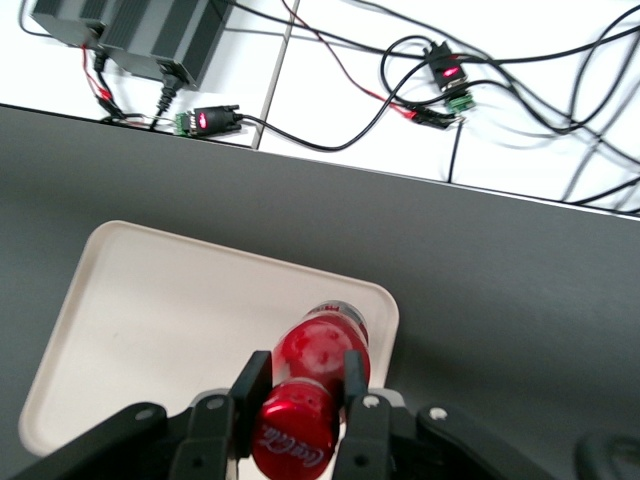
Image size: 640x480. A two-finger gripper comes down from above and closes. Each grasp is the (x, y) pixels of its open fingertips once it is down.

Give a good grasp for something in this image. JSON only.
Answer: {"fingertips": [[220, 139], [221, 103]]}

